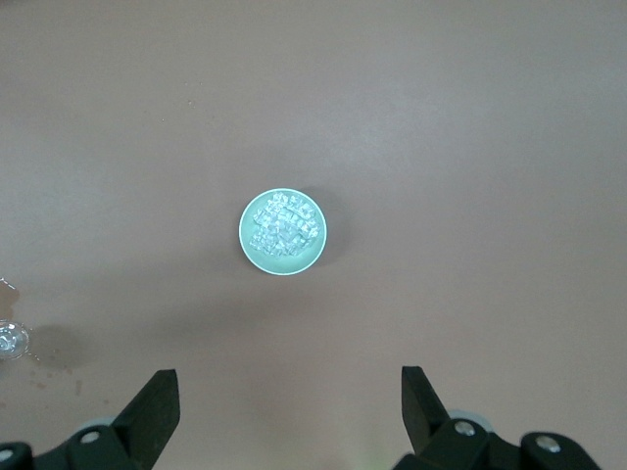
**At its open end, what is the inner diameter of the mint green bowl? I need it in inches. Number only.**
4.9

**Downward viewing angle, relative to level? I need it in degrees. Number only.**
82

